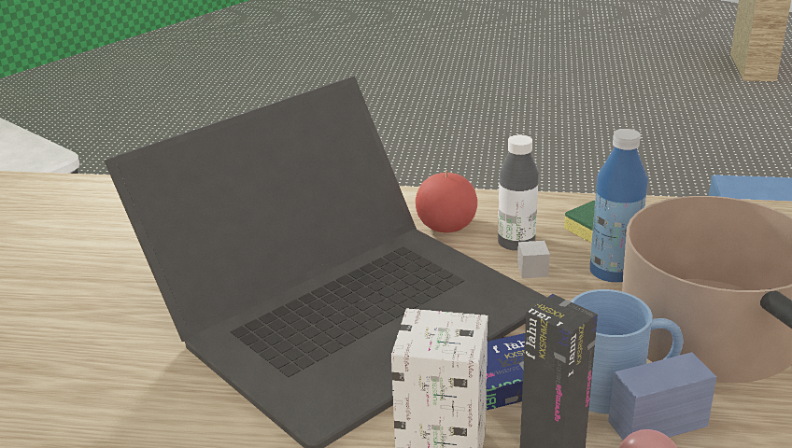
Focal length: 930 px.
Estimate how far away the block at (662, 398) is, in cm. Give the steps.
Real size ~ 10.2 cm
Opposite edges: (609, 412), (715, 385)
Size in the image = sqrt((715 - 609)**2 + (412 - 385)**2) = 109 px
Distance = focal length * real size / size in the image = 930 * 10.2 / 109 = 87.0 cm
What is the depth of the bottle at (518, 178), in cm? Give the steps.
Real size ~ 15.1 cm
Opposite edges: (515, 250), (520, 135)
Size in the image = sqrt((520 - 515)**2 + (250 - 135)**2) = 115 px
Distance = focal length * real size / size in the image = 930 * 15.1 / 115 = 122.1 cm
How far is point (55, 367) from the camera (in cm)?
101.9
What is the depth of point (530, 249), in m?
1.139
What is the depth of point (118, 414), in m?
0.948
